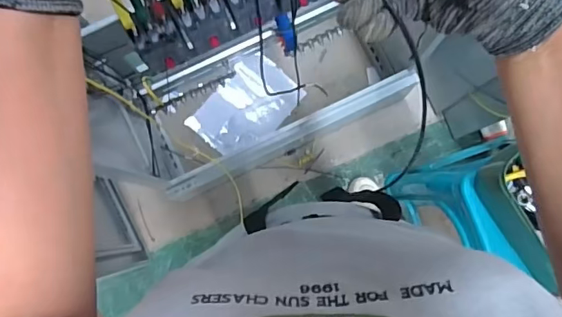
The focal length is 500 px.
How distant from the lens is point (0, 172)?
0.271 metres

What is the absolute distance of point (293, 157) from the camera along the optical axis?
1.392 m

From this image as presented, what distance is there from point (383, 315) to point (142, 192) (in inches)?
48.97

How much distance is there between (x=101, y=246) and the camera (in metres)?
1.271

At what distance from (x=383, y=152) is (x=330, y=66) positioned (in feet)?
0.932

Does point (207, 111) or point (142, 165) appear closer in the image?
point (142, 165)

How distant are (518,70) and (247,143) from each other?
1169 millimetres

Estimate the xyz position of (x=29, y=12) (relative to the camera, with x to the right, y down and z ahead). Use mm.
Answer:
(-124, -72, 244)

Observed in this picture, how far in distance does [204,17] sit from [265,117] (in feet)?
2.157

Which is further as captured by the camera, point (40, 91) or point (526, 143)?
point (526, 143)

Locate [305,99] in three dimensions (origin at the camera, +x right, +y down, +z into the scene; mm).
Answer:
(71, -170, 1430)

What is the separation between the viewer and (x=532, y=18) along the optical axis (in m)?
0.271

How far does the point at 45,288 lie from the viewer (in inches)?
11.63

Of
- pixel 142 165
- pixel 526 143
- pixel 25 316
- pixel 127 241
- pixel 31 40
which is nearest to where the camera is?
pixel 31 40

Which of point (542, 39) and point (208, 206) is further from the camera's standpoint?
point (208, 206)

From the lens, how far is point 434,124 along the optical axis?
139.7 cm

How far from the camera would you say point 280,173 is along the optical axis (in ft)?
4.565

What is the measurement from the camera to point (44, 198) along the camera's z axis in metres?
0.286

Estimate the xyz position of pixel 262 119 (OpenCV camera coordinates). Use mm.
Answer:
(-53, -114, 1444)

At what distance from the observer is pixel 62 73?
10.84 inches

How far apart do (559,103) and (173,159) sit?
1193 mm

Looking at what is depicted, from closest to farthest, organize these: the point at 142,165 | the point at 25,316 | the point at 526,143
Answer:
1. the point at 25,316
2. the point at 526,143
3. the point at 142,165

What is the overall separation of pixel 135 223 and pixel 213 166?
1.090ft
